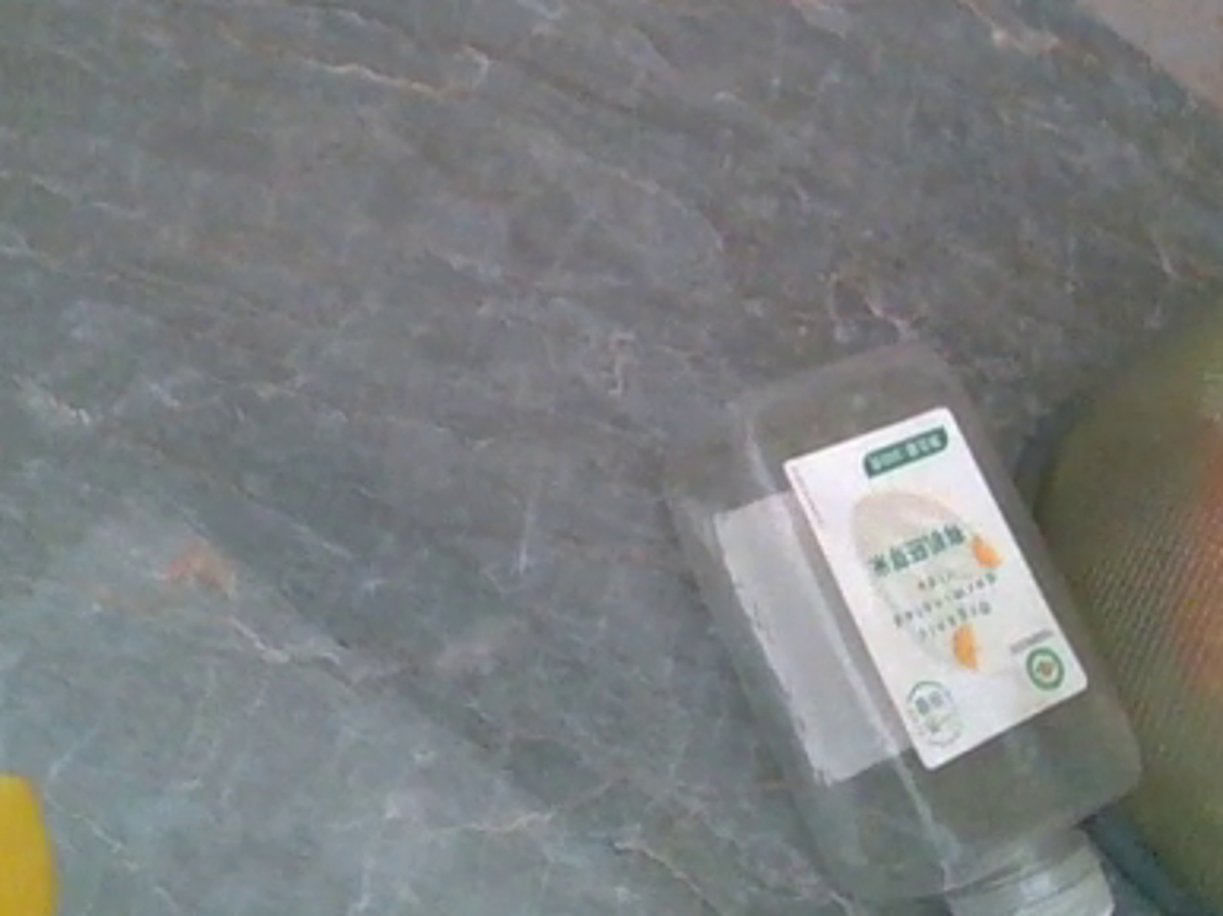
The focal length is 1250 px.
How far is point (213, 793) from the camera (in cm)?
30.4
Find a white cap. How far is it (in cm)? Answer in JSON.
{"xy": [1037, 908], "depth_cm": 31.8}
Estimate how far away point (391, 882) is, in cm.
30.8
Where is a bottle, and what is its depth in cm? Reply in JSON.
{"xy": [939, 708], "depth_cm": 32.2}
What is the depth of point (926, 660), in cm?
32.8
